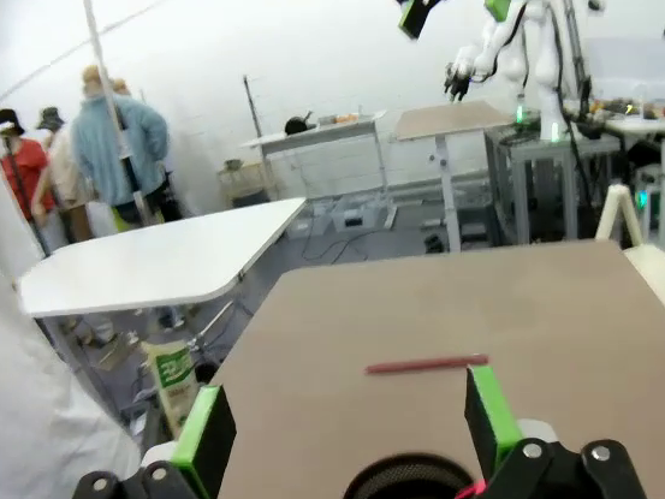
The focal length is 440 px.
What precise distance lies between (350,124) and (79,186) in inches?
86.09

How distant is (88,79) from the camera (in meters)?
2.117

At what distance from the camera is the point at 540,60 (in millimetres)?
1811

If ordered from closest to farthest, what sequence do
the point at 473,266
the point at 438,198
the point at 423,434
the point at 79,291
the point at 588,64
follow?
1. the point at 423,434
2. the point at 473,266
3. the point at 79,291
4. the point at 588,64
5. the point at 438,198

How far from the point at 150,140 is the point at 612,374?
2466 millimetres

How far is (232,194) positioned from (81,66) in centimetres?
267.0

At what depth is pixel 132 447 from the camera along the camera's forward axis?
586 mm

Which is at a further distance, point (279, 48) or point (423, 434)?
point (279, 48)

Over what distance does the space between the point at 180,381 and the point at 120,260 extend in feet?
2.112

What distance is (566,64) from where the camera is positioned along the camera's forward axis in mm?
2506

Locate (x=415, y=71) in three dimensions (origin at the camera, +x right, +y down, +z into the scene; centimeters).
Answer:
(74.9, -163.0, 371.8)

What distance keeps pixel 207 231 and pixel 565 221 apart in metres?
1.749

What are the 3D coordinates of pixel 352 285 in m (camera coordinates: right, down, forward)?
(0.033, 0.058, 0.704)

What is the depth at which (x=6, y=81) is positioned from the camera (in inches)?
179.26

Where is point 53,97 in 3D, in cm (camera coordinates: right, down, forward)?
(-355.0, -196.6, 454.5)

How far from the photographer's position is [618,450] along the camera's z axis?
0.272 feet

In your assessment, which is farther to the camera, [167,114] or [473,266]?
[167,114]

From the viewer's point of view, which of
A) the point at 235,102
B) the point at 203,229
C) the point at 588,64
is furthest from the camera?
the point at 235,102

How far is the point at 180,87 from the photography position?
4.173m

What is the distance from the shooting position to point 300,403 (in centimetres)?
46.8

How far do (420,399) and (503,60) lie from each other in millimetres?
2635

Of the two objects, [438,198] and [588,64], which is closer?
[588,64]

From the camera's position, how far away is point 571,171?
74.87 inches
